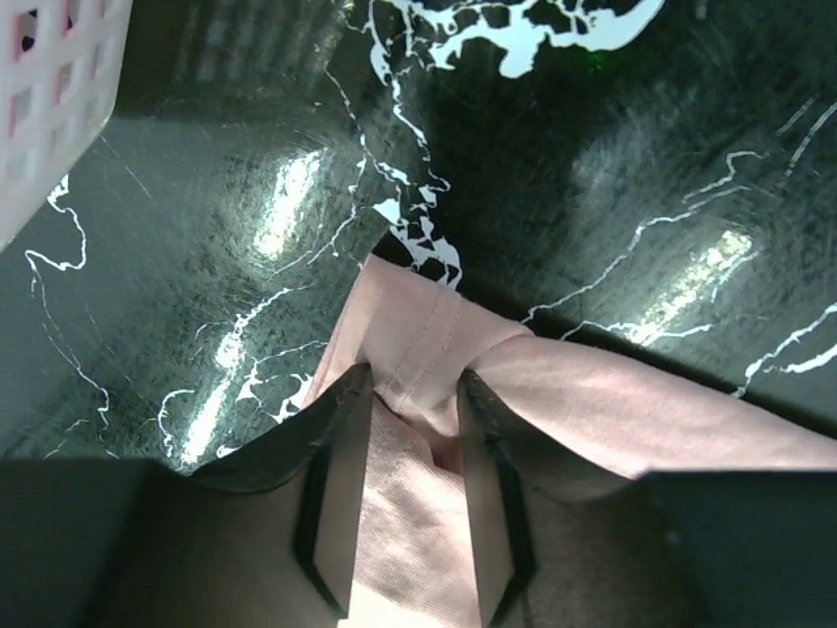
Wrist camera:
Bucketing x into two bins where bin 0 is the right half, which does the part of the pink cloth @ (x=632, y=418) fall in, column 1 or column 0?
a: column 1
b: column 0

b

Which side edge of the frame is the pink cloth @ (x=632, y=418) farthest from: right or left?
a: left
b: right

a

